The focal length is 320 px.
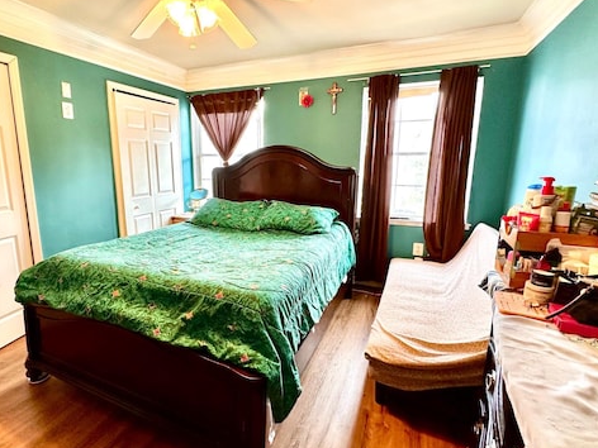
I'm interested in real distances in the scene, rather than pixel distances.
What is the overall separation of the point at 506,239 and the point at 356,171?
6.05 feet

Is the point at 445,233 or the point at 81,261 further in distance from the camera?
the point at 445,233

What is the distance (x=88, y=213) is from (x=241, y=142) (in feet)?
6.15

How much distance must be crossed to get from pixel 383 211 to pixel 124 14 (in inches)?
110

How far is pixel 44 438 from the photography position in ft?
4.69

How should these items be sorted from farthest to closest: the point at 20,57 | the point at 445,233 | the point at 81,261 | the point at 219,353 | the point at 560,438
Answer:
the point at 445,233 > the point at 20,57 > the point at 81,261 > the point at 219,353 > the point at 560,438

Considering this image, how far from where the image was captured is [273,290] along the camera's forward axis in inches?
58.7

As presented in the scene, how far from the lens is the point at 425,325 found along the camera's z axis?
2004mm

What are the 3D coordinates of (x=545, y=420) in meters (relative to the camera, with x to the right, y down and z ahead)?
(0.48, 0.39, 0.71)

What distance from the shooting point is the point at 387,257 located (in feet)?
11.3

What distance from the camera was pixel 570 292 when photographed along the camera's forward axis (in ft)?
3.78

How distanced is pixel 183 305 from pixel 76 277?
0.69m

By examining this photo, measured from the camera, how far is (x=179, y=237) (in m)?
2.49

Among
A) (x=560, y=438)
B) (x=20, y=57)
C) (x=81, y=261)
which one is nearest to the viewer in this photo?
(x=560, y=438)

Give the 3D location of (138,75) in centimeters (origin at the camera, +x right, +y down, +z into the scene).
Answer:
(-170, -157, 315)

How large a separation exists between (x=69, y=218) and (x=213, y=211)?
1278 mm

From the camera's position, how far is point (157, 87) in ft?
11.2

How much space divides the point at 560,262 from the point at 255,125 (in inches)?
124

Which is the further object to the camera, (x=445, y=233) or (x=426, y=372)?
(x=445, y=233)

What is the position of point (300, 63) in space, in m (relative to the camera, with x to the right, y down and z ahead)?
(-0.01, -1.68, 3.37)

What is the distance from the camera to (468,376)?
1627 millimetres

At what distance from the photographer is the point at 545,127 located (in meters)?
2.33
